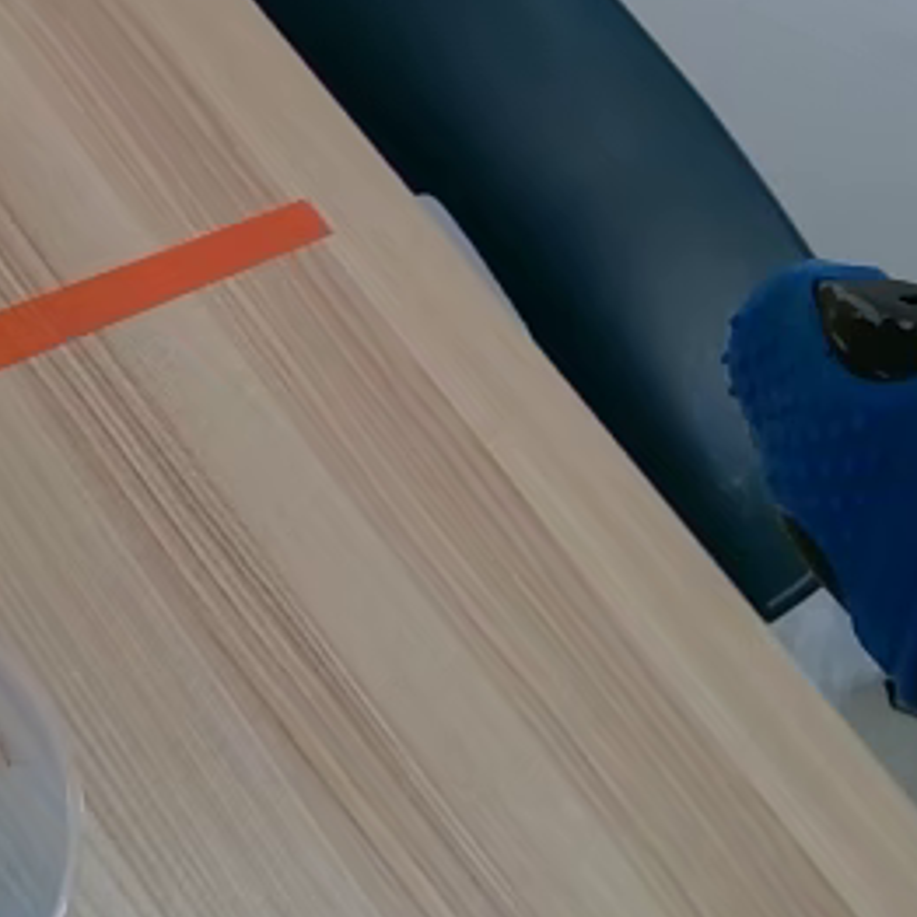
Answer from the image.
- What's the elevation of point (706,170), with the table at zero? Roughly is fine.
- Approx. 0.06 m.
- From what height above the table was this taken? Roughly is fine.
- Approx. 0.36 m.
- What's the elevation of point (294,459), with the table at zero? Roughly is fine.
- Approx. 0.00 m.
